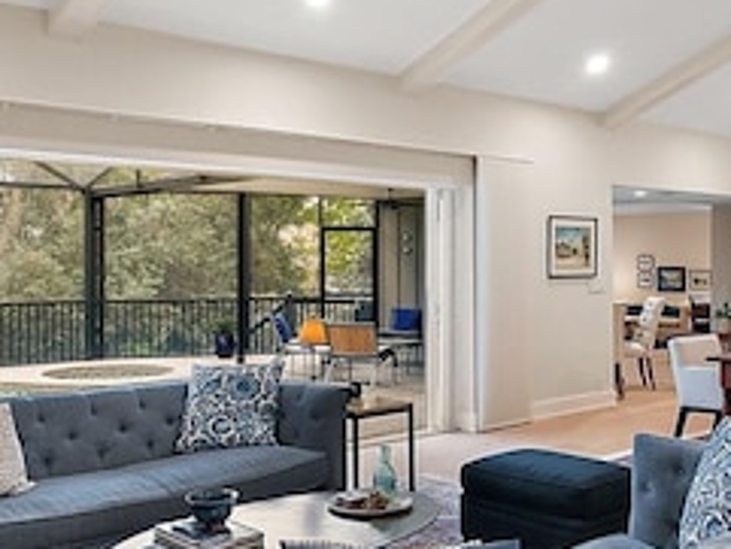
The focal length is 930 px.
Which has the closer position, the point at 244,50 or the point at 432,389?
the point at 244,50

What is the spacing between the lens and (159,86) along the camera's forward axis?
18.7 feet

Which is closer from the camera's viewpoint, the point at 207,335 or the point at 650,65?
the point at 650,65

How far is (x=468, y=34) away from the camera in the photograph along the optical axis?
6.50 m

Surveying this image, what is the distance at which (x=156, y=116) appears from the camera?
5.71 m

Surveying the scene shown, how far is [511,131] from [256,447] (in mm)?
4257

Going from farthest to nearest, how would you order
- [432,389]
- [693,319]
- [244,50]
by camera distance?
1. [693,319]
2. [432,389]
3. [244,50]

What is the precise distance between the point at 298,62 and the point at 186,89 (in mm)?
937

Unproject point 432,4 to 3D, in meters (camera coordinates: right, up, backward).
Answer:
(0.44, 1.76, -6.13)

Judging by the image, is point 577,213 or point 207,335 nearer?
point 577,213

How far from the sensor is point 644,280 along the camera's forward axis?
15.2 m

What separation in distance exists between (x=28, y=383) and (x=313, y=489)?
5.88 metres

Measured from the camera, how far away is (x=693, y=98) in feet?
29.2

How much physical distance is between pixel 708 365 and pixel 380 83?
10.3 ft

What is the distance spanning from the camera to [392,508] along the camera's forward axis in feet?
11.6

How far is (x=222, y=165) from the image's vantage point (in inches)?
246

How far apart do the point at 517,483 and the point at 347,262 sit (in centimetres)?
991

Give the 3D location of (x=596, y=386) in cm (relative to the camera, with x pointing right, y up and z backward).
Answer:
(218, -106, -882)

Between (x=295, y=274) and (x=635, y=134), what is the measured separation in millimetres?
6716

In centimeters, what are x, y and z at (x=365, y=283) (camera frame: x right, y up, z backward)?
(0, -14, -1387)

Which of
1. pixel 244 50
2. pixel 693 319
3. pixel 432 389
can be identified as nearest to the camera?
pixel 244 50

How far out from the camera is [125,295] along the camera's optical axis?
43.3 feet

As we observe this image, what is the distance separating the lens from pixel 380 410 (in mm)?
5325
